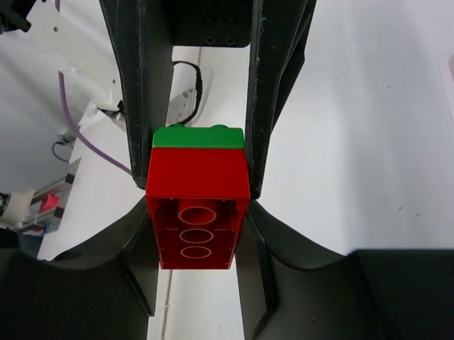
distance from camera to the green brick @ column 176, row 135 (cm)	11.0
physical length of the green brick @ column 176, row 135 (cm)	3.1
